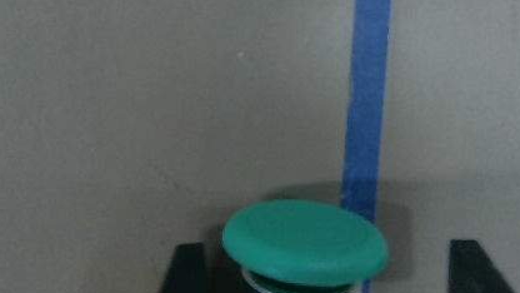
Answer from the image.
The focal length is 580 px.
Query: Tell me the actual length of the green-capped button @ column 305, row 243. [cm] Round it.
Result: 4cm.
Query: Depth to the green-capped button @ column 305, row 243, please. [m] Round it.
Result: 0.13m.
